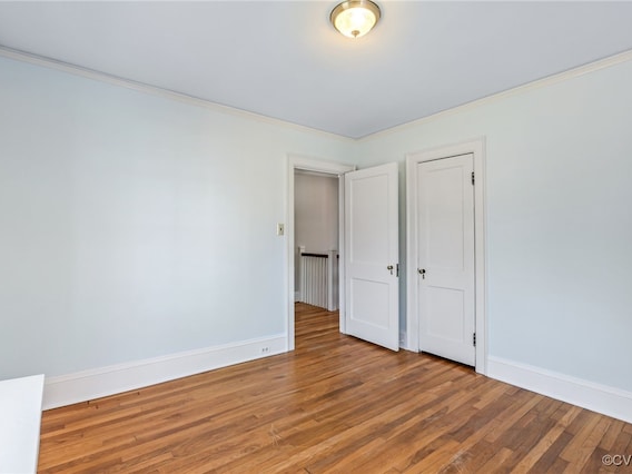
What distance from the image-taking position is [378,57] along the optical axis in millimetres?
2311

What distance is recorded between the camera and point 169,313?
286 cm

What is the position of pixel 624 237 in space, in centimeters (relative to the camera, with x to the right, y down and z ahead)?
(214, 0, 225)

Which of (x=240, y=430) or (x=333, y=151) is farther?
(x=333, y=151)

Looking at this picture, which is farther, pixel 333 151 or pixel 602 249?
pixel 333 151

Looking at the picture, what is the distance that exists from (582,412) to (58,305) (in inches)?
153

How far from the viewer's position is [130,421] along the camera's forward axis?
2.22 meters

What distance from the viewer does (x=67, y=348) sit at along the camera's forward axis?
7.94 ft

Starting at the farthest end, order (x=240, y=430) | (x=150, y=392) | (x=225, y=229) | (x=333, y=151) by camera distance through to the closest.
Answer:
(x=333, y=151)
(x=225, y=229)
(x=150, y=392)
(x=240, y=430)

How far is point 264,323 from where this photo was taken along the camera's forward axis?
11.3ft

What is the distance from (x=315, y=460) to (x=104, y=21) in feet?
9.34

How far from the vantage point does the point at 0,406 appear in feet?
3.87

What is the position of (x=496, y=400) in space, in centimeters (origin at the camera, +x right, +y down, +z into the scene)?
(140, 127, 252)

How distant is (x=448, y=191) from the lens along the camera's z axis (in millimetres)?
3279

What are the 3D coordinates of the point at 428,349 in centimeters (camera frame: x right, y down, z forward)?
(121, 121, 347)

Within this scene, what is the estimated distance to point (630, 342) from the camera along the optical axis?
223cm

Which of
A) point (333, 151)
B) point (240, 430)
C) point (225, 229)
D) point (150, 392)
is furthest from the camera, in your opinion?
point (333, 151)

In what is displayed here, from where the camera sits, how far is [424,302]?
350 centimetres

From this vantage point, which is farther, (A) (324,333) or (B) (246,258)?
(A) (324,333)

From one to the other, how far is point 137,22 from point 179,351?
250cm

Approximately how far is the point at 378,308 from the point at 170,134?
2.82m

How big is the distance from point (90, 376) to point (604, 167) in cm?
413

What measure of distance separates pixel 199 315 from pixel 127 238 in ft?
3.03
